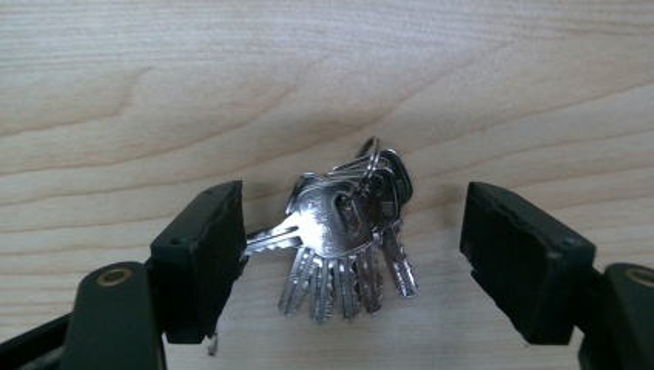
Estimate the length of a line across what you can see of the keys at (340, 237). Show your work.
Physical size ~ 5.1 cm
Edges: (305, 173), (378, 307)
Size in the image = sqrt((378 - 305)**2 + (307 - 173)**2) = 153 px
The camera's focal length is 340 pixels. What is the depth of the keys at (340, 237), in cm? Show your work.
Depth = focal length * physical size / size in the image = 340 * 5.1 / 153 = 11.3 cm
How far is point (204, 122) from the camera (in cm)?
10.1
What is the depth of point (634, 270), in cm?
6.2
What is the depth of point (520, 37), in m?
0.097
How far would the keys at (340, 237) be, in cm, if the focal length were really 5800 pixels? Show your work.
Depth = focal length * physical size / size in the image = 5800 * 5.1 / 153 = 193.3 cm
